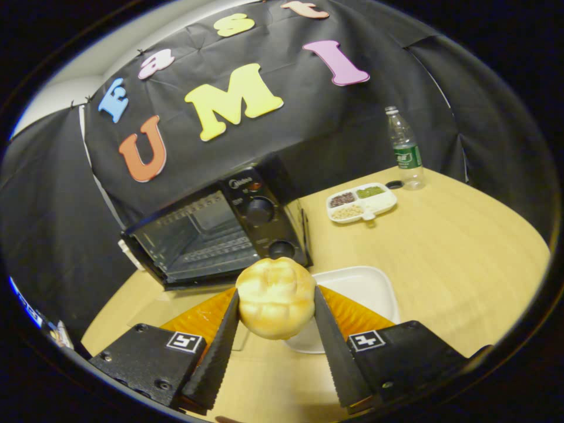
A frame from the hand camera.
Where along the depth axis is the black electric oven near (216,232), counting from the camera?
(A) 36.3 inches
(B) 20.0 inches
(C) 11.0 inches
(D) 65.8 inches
B
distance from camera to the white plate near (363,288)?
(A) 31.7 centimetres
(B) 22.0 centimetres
B
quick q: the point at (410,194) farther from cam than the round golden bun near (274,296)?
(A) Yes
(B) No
A
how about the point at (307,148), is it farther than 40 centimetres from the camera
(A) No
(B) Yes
B
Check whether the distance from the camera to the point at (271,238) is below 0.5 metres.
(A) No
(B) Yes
B
